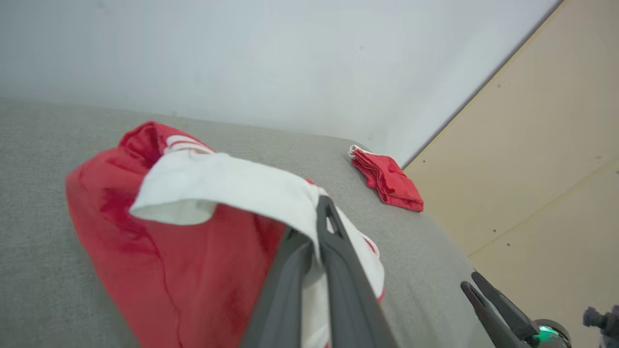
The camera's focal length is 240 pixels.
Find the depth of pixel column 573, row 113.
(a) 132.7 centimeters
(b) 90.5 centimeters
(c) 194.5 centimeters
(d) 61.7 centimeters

b

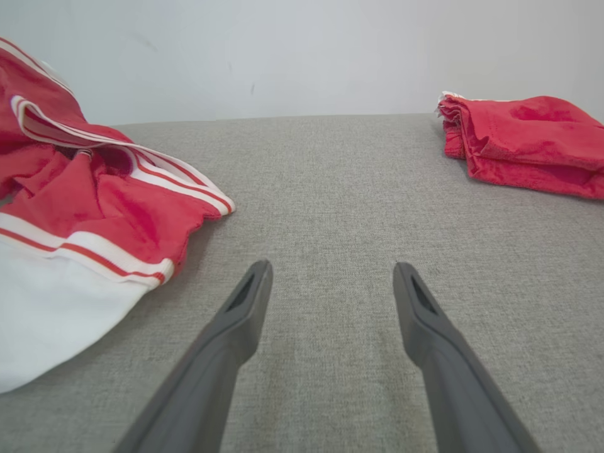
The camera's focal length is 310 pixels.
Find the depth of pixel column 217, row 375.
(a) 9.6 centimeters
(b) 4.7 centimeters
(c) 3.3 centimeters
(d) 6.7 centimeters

d

